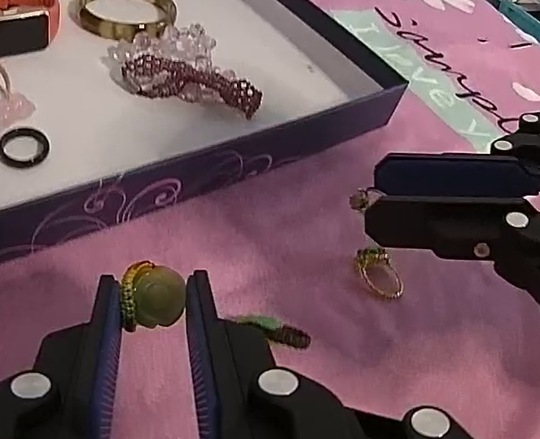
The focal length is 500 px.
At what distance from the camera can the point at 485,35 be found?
0.436 meters

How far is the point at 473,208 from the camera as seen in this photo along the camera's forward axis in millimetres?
149

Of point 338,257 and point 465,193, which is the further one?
point 338,257

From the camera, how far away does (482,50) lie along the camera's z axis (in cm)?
40.7

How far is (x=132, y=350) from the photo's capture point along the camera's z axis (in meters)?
0.160

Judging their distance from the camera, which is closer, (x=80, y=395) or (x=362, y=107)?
(x=80, y=395)

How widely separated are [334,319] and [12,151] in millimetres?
150

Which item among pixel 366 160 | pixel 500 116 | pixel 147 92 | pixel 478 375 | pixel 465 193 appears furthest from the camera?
pixel 500 116

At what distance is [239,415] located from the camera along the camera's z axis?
80mm

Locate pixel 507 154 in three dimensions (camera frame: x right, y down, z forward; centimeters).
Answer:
(8.9, -2.1, 16.9)

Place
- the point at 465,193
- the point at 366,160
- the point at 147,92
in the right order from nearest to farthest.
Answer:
the point at 465,193 → the point at 147,92 → the point at 366,160

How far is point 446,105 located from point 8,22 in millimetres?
278

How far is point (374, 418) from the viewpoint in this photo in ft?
0.279

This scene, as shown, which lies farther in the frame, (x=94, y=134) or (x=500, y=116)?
(x=500, y=116)

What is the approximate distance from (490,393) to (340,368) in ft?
0.241

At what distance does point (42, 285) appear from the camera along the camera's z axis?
16.2cm

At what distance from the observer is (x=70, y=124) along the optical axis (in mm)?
210

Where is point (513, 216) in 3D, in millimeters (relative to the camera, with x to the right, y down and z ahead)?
(74, 1, 139)

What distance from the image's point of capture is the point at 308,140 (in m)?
0.232

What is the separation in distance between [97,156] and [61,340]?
128mm

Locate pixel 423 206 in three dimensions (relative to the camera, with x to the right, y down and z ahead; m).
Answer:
(0.049, -0.003, 0.154)

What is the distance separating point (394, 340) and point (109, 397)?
13.4 centimetres

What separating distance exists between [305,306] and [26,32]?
0.190 m
